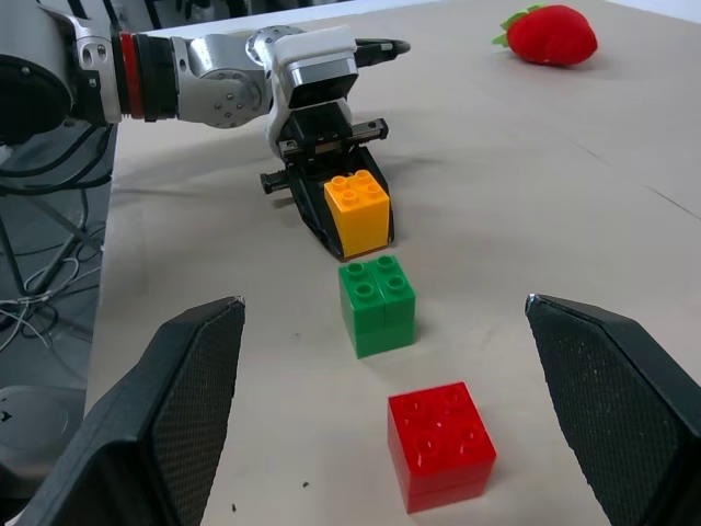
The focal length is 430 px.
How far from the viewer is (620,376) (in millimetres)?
69

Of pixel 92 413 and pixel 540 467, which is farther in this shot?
pixel 540 467

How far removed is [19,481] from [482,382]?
0.36 metres

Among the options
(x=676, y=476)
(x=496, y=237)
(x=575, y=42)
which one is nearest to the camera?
(x=676, y=476)

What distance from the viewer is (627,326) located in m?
0.07

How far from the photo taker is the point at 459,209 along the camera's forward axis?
30.3 cm

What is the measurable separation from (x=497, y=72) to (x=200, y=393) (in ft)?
1.71

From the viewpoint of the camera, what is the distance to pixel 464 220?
0.29 meters

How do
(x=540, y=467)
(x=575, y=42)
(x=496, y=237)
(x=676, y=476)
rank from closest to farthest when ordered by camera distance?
(x=676, y=476)
(x=540, y=467)
(x=496, y=237)
(x=575, y=42)

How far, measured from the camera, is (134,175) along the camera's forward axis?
1.225 feet

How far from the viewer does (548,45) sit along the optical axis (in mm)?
485

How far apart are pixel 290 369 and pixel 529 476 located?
0.11m

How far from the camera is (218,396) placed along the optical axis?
0.272ft

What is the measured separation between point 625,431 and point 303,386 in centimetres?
15.7

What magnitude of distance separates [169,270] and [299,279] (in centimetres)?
8.7

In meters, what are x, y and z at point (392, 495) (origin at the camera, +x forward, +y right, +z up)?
(0.168, 0.018, -0.091)

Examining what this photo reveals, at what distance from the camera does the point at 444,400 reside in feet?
0.52

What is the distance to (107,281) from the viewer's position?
27.4 cm

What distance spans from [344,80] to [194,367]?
22.8cm

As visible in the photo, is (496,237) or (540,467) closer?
(540,467)

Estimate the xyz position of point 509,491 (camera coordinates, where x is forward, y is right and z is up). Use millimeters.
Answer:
(166, 63, -88)

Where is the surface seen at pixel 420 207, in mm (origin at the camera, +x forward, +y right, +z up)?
(309, 52, 39)

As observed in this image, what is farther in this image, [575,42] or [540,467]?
[575,42]
